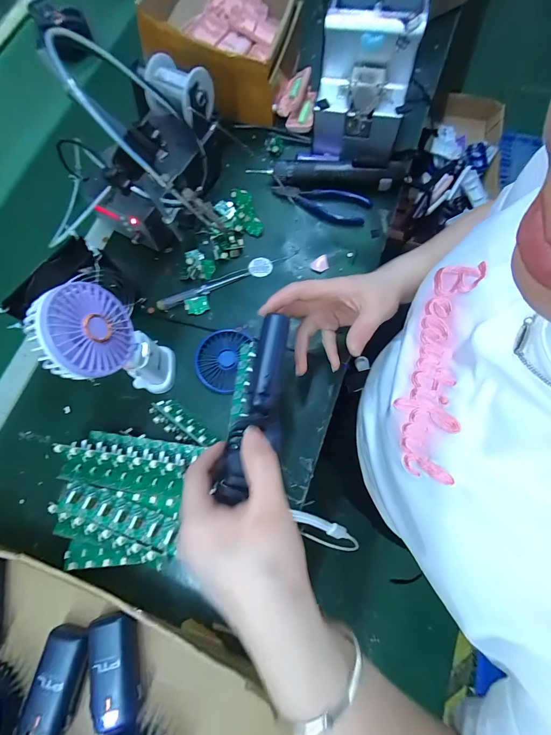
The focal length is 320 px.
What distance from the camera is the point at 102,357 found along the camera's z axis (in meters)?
0.30

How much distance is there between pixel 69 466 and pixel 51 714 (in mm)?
233

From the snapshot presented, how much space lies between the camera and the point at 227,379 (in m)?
0.42

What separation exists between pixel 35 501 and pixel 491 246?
0.56 meters

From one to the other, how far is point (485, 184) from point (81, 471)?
43.28 inches

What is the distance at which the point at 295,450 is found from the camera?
15.90 inches

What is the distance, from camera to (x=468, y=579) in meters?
0.19

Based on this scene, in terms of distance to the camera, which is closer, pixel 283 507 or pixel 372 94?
pixel 283 507

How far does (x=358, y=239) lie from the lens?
1.594ft

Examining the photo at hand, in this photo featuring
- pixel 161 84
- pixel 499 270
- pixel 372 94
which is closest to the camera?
pixel 499 270

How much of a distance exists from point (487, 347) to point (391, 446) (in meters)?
0.11

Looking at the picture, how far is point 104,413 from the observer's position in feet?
1.42

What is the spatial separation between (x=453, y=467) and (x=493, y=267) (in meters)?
0.16

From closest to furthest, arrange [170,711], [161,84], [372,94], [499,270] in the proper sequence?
[499,270] → [170,711] → [161,84] → [372,94]

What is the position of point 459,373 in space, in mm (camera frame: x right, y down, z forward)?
(141, 4, 243)

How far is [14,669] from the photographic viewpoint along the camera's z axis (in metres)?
0.34

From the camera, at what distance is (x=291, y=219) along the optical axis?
1.636 feet

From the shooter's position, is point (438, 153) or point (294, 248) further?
point (438, 153)

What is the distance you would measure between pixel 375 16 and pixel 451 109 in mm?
701

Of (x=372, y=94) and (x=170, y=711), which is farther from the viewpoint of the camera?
(x=372, y=94)

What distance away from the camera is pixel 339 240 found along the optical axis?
48.5 centimetres

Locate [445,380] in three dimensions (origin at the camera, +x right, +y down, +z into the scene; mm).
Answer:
(134, 10, 252)

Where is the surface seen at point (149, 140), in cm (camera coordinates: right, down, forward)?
(-13.0, -23.5, 33.0)
